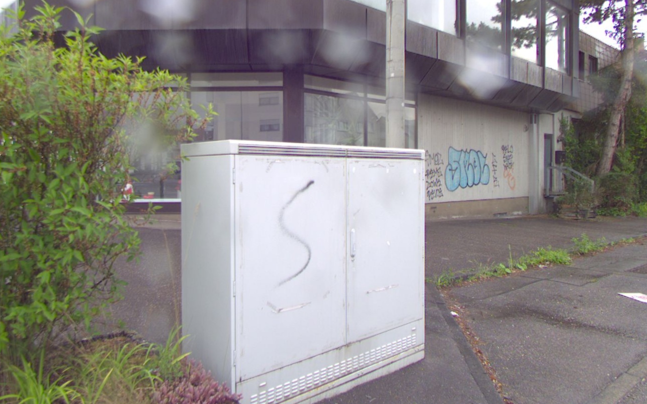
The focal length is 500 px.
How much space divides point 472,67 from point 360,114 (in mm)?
3192

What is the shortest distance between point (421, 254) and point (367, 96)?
7.39 m

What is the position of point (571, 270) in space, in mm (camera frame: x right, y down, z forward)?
(3832, 1020, 8231)

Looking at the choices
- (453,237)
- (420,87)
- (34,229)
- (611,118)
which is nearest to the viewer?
(34,229)

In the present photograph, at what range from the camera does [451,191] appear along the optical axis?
14845 mm

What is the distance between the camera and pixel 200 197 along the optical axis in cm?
273

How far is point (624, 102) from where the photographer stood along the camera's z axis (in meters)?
19.3

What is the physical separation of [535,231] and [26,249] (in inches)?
423

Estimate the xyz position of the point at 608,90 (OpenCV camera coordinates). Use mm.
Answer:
(10953, -4199, 20206)

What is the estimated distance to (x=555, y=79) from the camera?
1655 centimetres

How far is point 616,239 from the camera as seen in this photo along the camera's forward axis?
11627 millimetres

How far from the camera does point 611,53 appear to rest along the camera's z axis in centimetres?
2383

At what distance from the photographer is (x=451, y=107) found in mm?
14787

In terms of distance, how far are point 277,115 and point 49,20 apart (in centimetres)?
842

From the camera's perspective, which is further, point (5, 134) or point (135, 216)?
point (135, 216)

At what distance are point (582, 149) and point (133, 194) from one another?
21834mm

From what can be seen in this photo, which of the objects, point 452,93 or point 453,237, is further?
point 452,93

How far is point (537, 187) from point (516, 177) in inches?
55.0

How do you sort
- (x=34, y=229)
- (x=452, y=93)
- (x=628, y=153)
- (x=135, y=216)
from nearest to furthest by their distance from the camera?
(x=135, y=216), (x=34, y=229), (x=452, y=93), (x=628, y=153)

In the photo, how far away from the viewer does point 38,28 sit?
6.33 feet

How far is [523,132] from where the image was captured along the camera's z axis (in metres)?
18.2

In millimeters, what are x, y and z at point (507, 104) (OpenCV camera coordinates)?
(6117, -3187, 17261)

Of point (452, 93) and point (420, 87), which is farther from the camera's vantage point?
point (452, 93)
